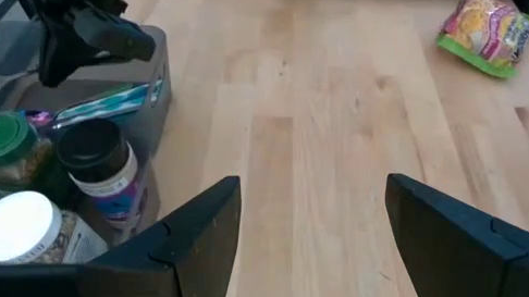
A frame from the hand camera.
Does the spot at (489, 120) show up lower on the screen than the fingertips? No.
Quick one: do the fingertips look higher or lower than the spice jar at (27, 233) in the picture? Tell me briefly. In the picture, the fingertips appear higher than the spice jar at (27, 233).
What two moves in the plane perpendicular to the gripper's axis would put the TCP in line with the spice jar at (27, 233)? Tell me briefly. Move 6.4 inches left and 3.1 inches down.
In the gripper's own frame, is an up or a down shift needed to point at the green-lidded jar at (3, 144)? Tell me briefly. The gripper should go down.
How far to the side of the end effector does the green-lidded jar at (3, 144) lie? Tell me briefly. Looks like 8.2 inches left.
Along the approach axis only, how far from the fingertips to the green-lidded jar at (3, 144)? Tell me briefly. 5.3 inches forward.
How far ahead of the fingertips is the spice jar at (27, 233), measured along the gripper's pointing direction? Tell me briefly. Approximately 3.1 inches.
